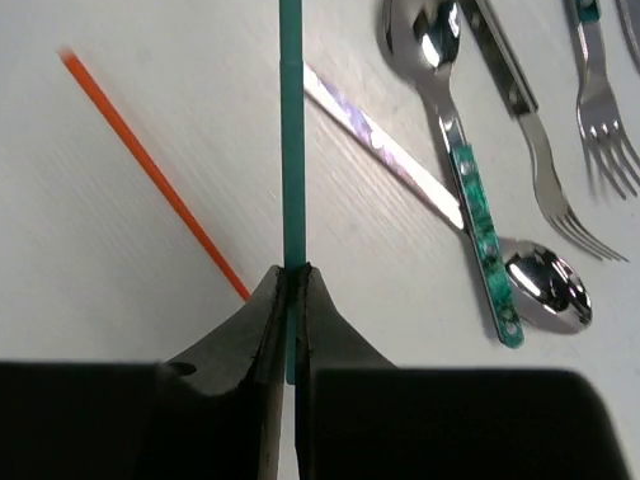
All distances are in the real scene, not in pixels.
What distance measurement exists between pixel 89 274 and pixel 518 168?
0.248 m

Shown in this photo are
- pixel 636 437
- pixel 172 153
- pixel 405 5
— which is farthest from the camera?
pixel 636 437

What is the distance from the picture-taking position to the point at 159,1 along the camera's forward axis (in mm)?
257

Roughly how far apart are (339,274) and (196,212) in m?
0.087

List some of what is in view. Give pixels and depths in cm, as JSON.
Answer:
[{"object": "teal-handled spoon", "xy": [475, 230], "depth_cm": 27.2}, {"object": "dark-handled fork", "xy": [488, 38], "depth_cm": 26.9}, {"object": "pink-handled spoon", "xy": [380, 154], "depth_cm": 27.5}, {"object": "teal chopstick", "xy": [288, 102], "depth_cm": 14.1}]

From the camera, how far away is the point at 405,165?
277 mm

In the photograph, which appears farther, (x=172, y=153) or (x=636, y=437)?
(x=636, y=437)

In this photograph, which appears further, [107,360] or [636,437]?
[636,437]

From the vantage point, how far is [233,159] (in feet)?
0.887

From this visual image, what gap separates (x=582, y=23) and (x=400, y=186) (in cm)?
13.6

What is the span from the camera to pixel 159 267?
0.901 ft

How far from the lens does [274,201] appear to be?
275mm

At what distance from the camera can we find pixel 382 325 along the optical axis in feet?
0.948

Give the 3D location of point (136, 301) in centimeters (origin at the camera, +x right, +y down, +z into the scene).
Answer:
(-10.2, 3.4, 27.6)

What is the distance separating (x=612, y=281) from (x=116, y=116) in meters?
0.300

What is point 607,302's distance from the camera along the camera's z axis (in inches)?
11.74

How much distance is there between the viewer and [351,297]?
286mm

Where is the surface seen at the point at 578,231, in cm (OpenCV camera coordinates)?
(15.1, -0.5, 29.1)
